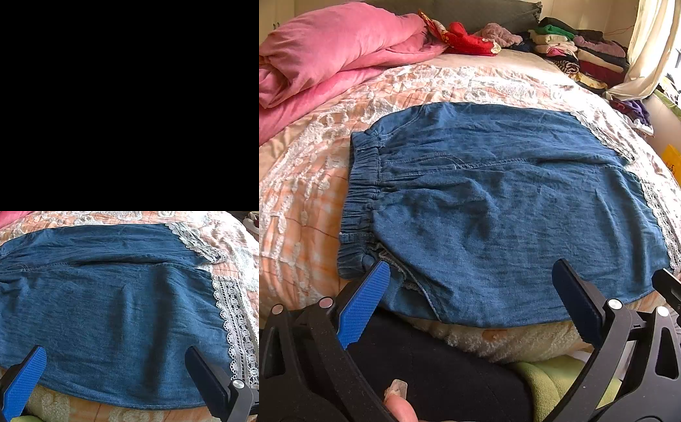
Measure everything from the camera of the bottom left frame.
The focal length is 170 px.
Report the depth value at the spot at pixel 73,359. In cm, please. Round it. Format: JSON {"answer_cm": 19}
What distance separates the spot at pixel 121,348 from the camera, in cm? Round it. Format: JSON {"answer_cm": 20}
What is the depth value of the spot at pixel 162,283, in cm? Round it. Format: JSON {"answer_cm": 25}
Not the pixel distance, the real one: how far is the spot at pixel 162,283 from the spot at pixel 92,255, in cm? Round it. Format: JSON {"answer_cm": 13}
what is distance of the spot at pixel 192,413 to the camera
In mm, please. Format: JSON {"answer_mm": 171}
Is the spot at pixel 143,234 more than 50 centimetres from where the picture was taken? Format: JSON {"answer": false}
